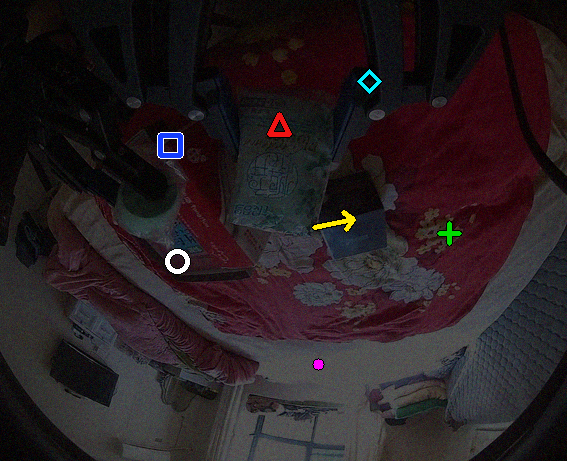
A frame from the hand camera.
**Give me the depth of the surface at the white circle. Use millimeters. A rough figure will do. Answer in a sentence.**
The camera is 442 mm from the surface at the white circle.

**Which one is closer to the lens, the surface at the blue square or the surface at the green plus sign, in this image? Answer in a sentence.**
That's the surface at the blue square.

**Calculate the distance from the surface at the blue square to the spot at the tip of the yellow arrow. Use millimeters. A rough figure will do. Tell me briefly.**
About 195 mm.

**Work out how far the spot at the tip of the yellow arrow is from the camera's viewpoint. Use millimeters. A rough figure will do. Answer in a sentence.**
That's 220 mm.

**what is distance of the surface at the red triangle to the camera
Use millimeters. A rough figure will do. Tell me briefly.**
93 mm or so.

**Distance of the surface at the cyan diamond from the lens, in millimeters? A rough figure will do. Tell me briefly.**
Around 63 mm.

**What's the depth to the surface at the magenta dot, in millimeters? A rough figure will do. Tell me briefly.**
Roughly 871 mm from the viewpoint.

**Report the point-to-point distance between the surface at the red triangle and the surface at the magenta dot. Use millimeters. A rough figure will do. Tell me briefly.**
Around 1118 mm, point to point.

